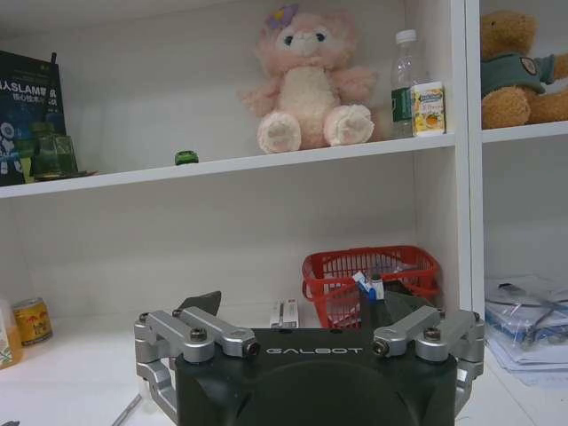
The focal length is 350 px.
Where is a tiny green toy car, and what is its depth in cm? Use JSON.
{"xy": [185, 157], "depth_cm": 59.6}
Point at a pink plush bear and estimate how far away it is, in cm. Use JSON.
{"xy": [309, 82], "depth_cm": 61.6}
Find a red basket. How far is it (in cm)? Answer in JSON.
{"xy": [369, 282], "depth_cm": 57.8}
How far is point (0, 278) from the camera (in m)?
0.807
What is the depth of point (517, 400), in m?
0.446
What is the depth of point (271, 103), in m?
0.637
